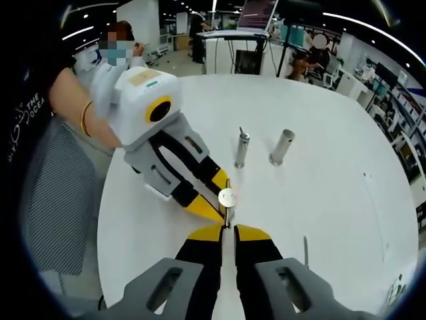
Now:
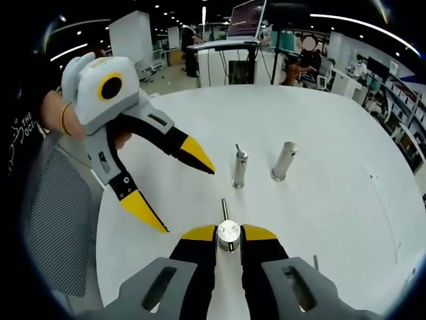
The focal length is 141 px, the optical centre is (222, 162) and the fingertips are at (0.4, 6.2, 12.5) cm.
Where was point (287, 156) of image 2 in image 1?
[285, 142]
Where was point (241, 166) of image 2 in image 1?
[243, 146]
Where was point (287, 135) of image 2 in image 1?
[287, 124]
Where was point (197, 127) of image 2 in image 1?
[201, 110]
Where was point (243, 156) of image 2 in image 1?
[245, 137]
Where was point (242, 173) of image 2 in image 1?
[244, 153]
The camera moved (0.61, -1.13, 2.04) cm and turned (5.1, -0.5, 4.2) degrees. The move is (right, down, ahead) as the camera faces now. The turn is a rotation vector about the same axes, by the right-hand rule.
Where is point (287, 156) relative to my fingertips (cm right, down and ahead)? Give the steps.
Same point in image 1: (285, 142)
Lens distortion: small
Corrected for the turn = (285, 142) rotated by (-5.1, 0.5, -4.2) degrees = (285, 150)
Disparity in y = 150 - 156 = -6 px, too small to triangulate
Depth by eye ≈ 17.1 cm
Right of the camera ≈ 8.5 cm
Down from the camera ≈ -0.9 cm
Offset = (right, down, depth) - fingertips = (8.5, -0.9, 17.1) - (0.4, 6.2, 12.5) = (8.1, -7.1, 4.6) cm
Would the fingertips close on that exact spot? no
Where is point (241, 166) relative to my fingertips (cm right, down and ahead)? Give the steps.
Same point in image 1: (243, 146)
Lens distortion: small
Corrected for the turn = (243, 146) rotated by (-5.1, 0.5, -4.2) degrees = (243, 157)
Disparity in y = 157 - 166 = -9 px, too small to triangulate
Depth by eye ≈ 16.5 cm
Right of the camera = (x - centre x) × depth / focal length = (241 - 222) × 16.5 / 141 = 2.2 cm
Down from the camera = (y - centre y) × depth / focal length = (166 - 162) × 16.5 / 141 = 0.5 cm
Offset = (right, down, depth) - fingertips = (2.2, 0.5, 16.5) - (0.4, 6.2, 12.5) = (1.8, -5.7, 4.0) cm
Would the fingertips close on that exact spot? no
